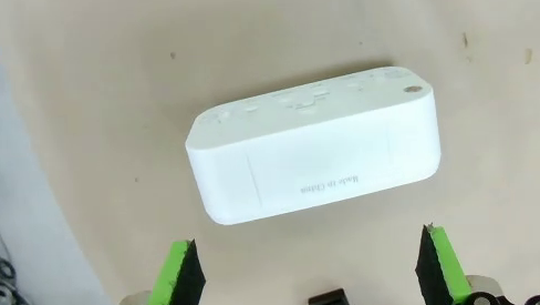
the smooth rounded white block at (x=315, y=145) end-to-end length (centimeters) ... 12.9
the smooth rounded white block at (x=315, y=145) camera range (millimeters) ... 196
